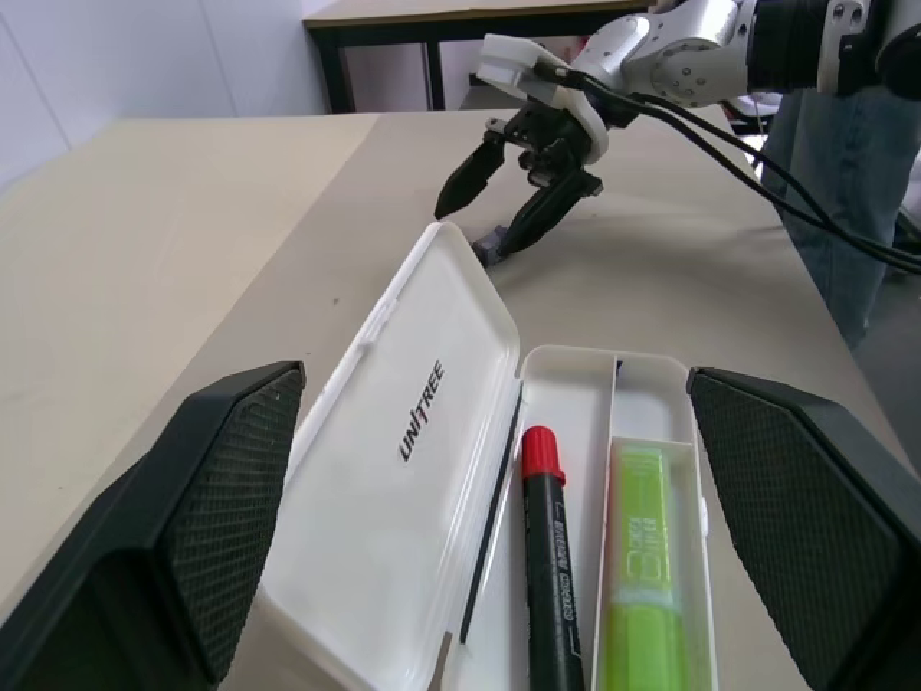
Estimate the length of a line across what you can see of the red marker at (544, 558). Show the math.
Actual size ~ 1.7 cm
Edge pixels: (526, 559), (571, 558)
Size in the image = sqrt((571 - 526)**2 + (559 - 558)**2) = 45 px
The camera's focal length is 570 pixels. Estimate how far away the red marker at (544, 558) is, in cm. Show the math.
Depth = focal length * actual size / size in the image = 570 * 1.7 / 45 = 21.5 cm
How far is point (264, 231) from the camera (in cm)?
50.9
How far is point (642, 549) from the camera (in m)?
0.23
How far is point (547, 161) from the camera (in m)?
0.37
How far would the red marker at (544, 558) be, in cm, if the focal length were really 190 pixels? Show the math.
Depth = focal length * actual size / size in the image = 190 * 1.7 / 45 = 7.2 cm
